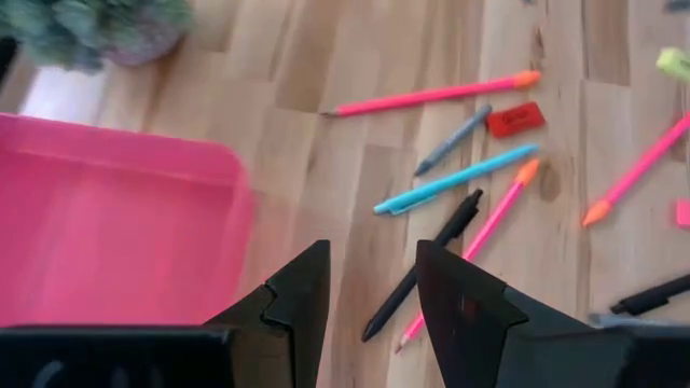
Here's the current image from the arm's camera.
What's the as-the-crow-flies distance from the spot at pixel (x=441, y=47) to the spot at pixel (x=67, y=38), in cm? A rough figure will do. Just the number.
28

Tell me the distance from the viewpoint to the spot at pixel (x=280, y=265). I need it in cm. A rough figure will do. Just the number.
27

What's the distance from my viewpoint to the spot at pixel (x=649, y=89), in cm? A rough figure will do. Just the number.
30

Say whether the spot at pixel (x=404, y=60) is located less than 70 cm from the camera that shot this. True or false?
True

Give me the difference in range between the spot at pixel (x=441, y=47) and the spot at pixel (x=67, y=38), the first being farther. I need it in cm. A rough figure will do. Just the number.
9

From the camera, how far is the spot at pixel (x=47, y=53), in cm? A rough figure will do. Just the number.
23

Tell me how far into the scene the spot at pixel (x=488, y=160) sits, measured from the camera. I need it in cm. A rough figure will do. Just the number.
28

